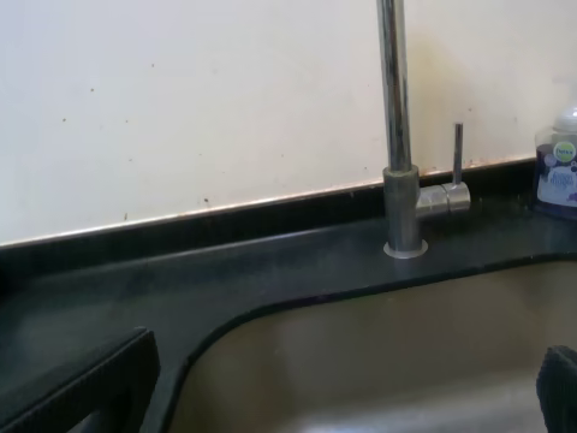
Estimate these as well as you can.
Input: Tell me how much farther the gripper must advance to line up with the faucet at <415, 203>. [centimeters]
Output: Something like 30.9 cm.
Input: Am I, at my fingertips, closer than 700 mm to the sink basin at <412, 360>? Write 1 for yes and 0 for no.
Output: 1
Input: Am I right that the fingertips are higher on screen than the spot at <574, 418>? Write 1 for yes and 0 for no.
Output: 1.
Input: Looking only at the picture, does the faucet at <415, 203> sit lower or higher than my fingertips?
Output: In the picture, the faucet at <415, 203> appears higher than the fingertips.
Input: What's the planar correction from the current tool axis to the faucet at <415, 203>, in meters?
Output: The gripper should go 0.066 m to the right and 0.111 m down.
